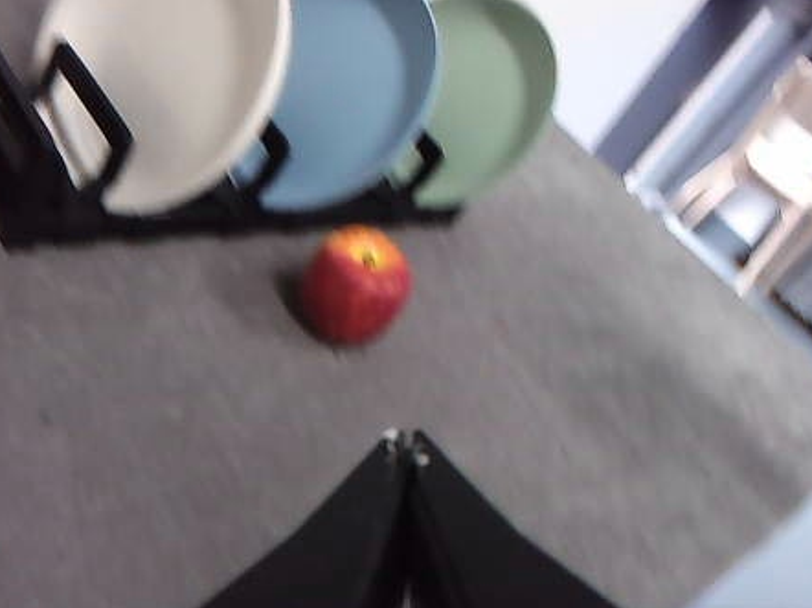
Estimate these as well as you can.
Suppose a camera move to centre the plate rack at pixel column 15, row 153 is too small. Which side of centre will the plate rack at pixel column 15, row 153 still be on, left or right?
left

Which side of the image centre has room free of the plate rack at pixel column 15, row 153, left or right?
right

